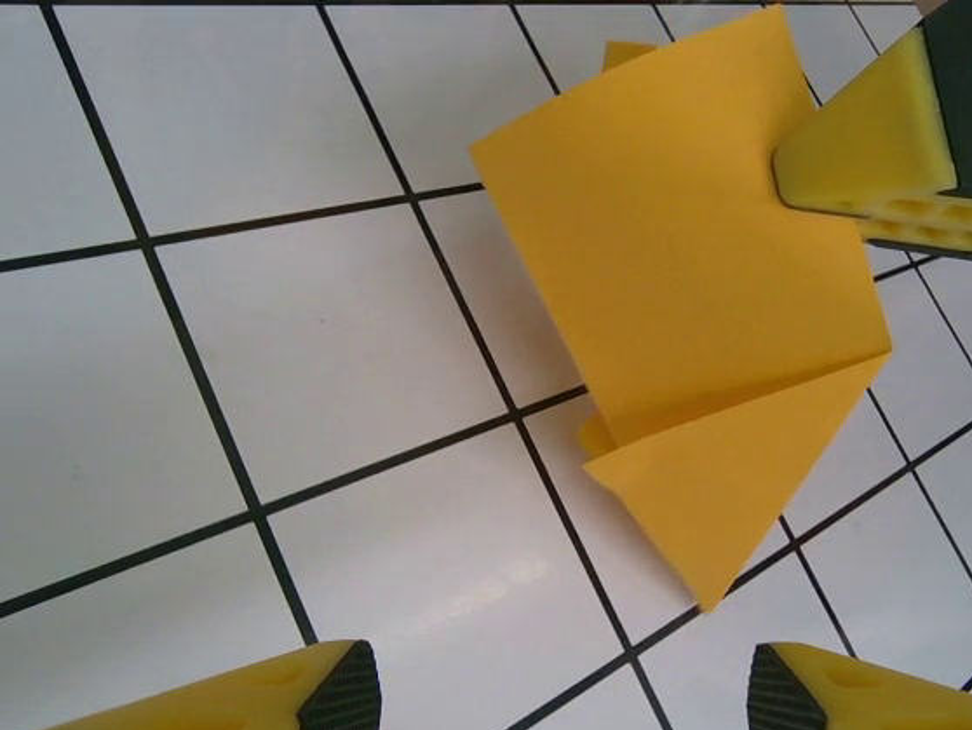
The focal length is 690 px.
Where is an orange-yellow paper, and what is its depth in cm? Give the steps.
Pixel: (718, 314)
Edge pixels: (621, 65), (782, 507)
Size in pixels = sqrt((782 - 621)^2 + (507 - 65)^2) = 470 px
True size ≈ 13.1 cm
Distance = focal length * true size / size in pixels = 690 * 13.1 / 470 = 19.2 cm
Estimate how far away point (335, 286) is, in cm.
25.5
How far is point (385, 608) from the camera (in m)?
0.225
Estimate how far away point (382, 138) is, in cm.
28.6
